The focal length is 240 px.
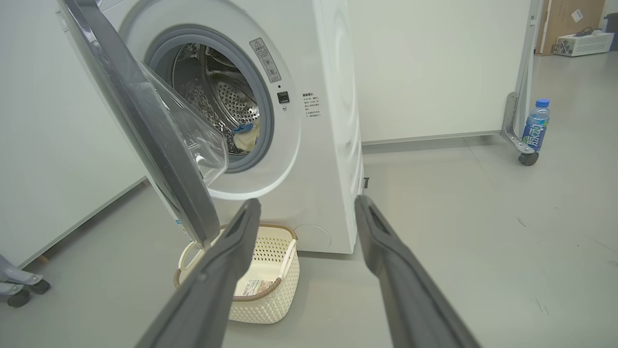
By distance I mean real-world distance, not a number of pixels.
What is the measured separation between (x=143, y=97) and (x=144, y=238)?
0.962m

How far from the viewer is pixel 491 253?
59.4 centimetres

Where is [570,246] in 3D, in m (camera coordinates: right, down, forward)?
(0.648, 0.184, 0.554)

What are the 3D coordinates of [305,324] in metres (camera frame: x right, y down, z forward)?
(-0.004, 0.350, 0.542)

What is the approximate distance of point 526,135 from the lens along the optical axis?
91.2 centimetres

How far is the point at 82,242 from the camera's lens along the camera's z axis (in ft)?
3.494

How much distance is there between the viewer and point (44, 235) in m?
0.958

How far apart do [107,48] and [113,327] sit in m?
0.768

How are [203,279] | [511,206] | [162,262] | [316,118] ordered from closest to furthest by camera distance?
1. [203,279]
2. [316,118]
3. [511,206]
4. [162,262]

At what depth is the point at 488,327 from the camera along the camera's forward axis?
0.454 m

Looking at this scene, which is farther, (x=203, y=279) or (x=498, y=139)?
(x=498, y=139)

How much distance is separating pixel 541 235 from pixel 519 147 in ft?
1.379

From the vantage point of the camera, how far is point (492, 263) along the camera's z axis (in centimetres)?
56.9

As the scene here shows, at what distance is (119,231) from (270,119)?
3.467 ft

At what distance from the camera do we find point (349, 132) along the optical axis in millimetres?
639

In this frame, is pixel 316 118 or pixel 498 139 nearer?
pixel 316 118

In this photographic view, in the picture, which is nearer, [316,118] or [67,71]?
[316,118]

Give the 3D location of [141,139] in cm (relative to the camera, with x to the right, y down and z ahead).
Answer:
(-18.0, -3.5, 25.6)

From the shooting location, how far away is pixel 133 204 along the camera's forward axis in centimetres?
129.8

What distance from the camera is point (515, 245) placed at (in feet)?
1.954

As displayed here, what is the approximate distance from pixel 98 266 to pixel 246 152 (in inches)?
30.70

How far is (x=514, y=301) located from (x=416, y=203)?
378mm

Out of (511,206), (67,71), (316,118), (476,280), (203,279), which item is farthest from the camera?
(67,71)
